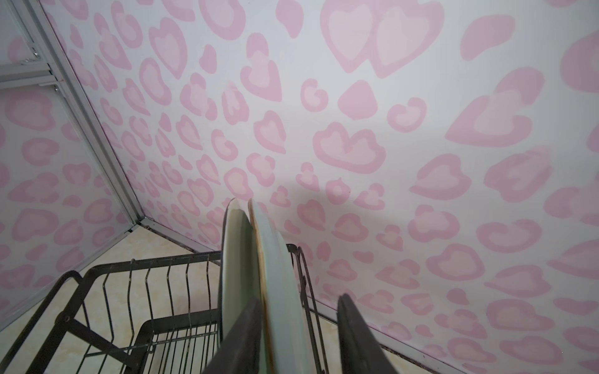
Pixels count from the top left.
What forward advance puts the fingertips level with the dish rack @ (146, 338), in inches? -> 6.2 inches.
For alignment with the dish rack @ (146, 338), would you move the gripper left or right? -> Left.
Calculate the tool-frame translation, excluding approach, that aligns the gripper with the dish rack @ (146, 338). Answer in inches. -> 10.6 inches left and 11.9 inches down.
